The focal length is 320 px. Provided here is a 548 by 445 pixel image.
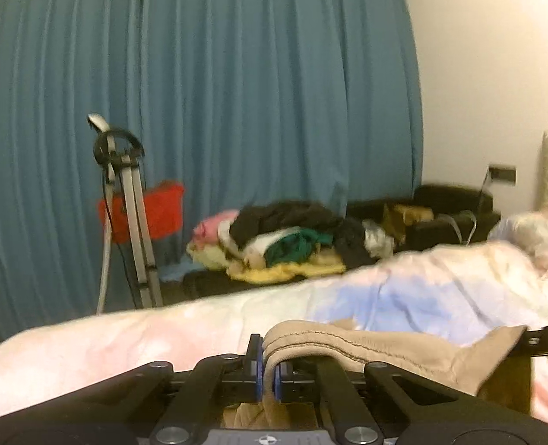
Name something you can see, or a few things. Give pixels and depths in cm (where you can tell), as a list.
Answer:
- dark sofa (454, 205): 166.9 cm
- red basket (156, 214): 118.1 cm
- pleated teal curtain (178, 136): 149.3 cm
- tan garment (385, 352)
- metal folding stand (130, 223): 98.9 cm
- bed (114, 343): 43.0 cm

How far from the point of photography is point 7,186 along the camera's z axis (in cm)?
123.9

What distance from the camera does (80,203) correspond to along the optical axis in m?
1.391

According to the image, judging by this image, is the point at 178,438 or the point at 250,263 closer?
the point at 178,438

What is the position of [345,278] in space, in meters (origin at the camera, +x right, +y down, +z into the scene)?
(0.149, 0.114, 0.652)

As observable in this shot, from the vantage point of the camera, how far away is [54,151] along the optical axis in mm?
1318

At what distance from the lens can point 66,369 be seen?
35.4cm

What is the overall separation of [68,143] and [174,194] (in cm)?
72.3

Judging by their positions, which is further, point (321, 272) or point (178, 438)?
point (321, 272)

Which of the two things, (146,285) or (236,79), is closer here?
(146,285)

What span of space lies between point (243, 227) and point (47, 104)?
1221mm

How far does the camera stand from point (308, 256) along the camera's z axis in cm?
130.9

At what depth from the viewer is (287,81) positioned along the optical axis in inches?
65.38

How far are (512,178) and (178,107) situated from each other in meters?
1.764

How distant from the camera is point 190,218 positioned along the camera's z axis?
1587 mm

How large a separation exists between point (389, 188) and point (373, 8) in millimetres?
1248

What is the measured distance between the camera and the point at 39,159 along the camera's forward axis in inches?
50.88

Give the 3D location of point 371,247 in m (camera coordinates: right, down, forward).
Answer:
(0.432, 0.107, 1.382)
